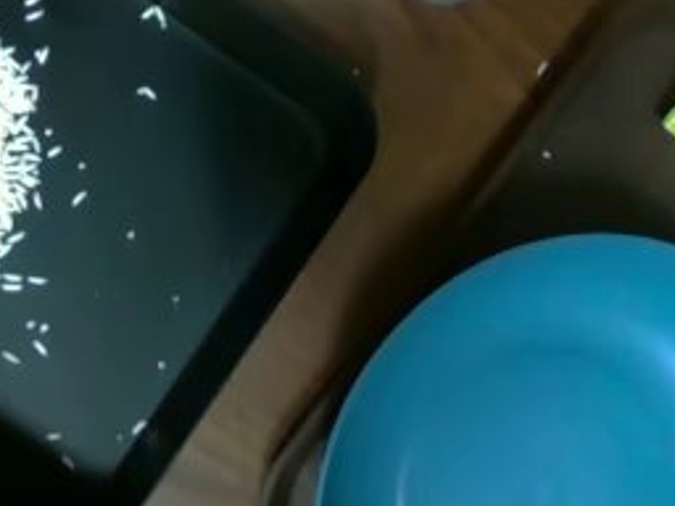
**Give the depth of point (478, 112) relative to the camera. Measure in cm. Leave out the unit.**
34.9

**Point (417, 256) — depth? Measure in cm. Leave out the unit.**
34.1

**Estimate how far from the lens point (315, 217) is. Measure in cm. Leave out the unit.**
32.6

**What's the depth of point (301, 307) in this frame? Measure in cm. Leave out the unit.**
33.0

